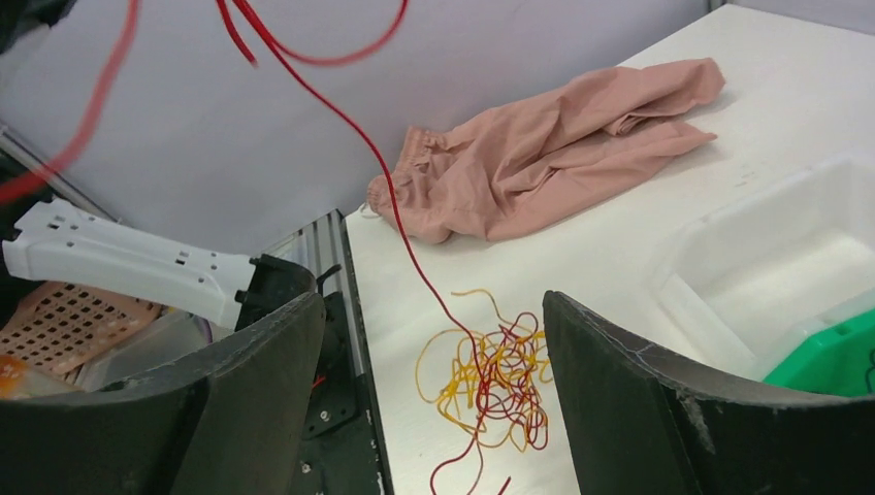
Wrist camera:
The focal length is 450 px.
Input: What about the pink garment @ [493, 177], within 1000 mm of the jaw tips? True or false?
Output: True
